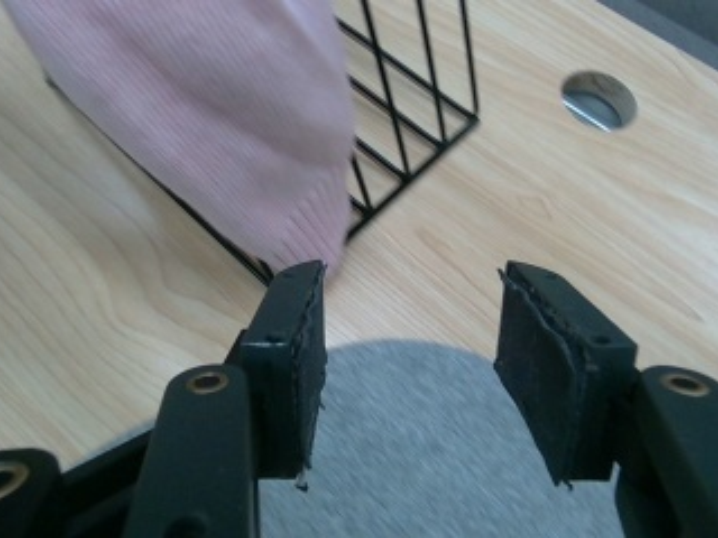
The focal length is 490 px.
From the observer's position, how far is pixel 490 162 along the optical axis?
278 millimetres

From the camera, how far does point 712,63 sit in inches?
46.39

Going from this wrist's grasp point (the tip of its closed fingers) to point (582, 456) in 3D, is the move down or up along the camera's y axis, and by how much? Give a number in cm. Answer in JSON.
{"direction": "down", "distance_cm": 2.2}

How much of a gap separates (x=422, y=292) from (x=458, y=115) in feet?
0.387

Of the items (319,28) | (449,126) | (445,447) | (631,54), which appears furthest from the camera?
(631,54)

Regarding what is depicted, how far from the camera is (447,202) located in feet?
0.867

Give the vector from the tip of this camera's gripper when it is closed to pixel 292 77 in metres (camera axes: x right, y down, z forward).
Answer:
(-0.033, -0.068, 0.044)

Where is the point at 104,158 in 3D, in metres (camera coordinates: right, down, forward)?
(-0.135, -0.059, 0.261)

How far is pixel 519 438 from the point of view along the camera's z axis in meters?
0.211

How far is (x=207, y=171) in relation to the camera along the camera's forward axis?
0.171 m

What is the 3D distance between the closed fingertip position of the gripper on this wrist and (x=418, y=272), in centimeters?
13.5

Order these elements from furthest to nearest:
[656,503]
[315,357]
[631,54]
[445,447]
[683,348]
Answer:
[631,54], [683,348], [445,447], [315,357], [656,503]

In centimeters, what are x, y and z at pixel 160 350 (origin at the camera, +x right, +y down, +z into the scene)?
(-8.9, 3.7, 22.1)

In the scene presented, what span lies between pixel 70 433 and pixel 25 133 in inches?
6.46

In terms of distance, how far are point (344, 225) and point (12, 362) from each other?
0.156 m

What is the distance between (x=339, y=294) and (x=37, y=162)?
0.570 feet

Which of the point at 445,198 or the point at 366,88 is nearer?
the point at 445,198

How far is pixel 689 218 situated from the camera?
10.71 inches

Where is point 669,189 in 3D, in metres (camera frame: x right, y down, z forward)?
(0.182, -0.047, 0.279)

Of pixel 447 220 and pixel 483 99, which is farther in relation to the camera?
pixel 483 99

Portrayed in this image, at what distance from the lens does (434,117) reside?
28.8 centimetres

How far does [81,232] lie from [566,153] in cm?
26.7

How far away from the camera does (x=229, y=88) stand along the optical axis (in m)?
0.153

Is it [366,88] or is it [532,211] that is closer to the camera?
[532,211]

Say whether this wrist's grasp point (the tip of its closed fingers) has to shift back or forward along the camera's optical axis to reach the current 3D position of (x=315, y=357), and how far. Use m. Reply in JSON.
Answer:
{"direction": "back", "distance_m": 0.020}

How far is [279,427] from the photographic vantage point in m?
0.076

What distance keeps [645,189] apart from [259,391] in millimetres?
281
